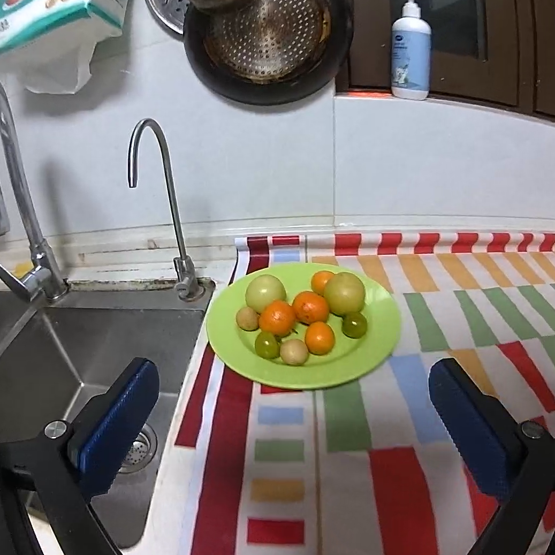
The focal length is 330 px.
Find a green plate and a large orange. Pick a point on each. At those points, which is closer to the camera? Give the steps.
Green plate: pixel (352, 358), depth ~ 31.8 cm
Large orange: pixel (311, 308), depth ~ 35.5 cm
Comparison: 31.8 < 35.5
Answer: green plate
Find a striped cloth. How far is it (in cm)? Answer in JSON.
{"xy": [343, 491], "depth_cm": 20.6}
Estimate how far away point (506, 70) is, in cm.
43.6
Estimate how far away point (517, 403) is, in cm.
25.2
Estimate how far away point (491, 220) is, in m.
0.516
